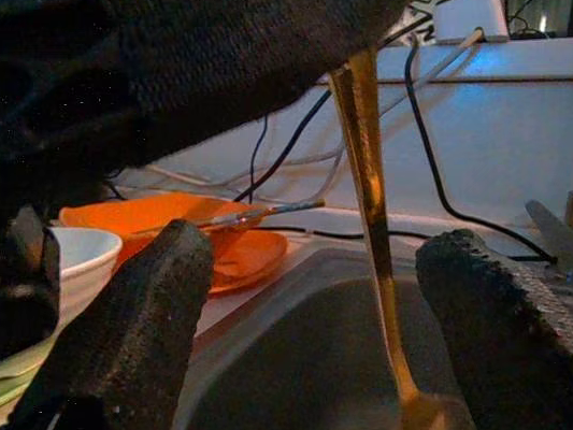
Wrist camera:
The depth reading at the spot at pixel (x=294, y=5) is 62 millimeters.
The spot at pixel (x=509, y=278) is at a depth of 75 millimeters.
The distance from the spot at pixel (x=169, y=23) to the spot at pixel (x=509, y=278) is 67 millimeters.
